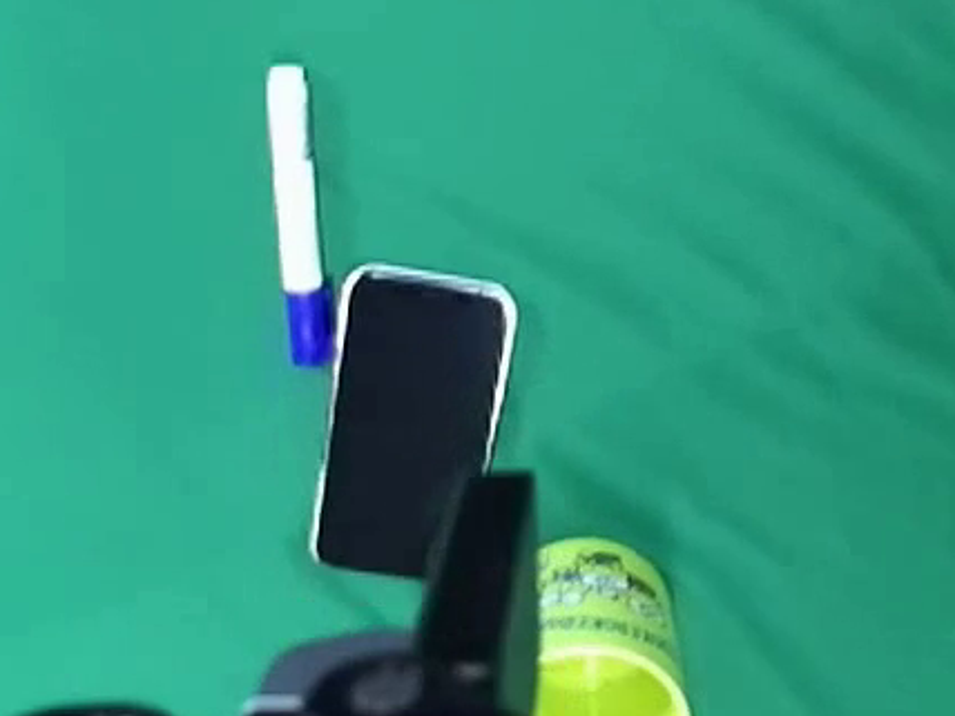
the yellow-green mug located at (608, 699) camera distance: 750 mm
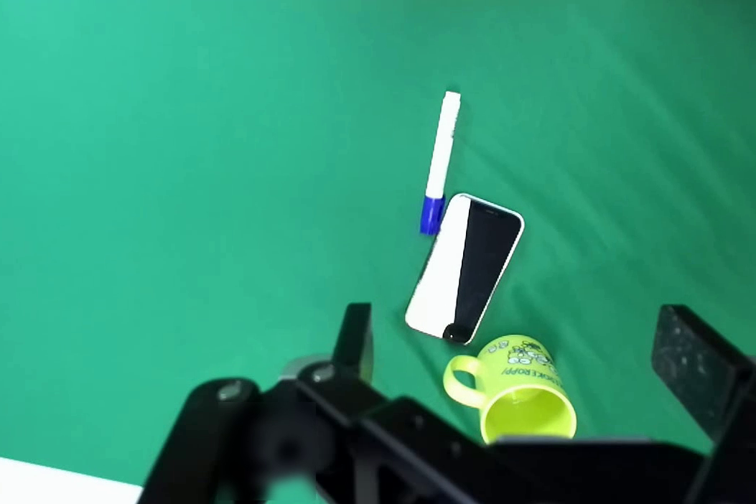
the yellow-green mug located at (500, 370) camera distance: 500 mm
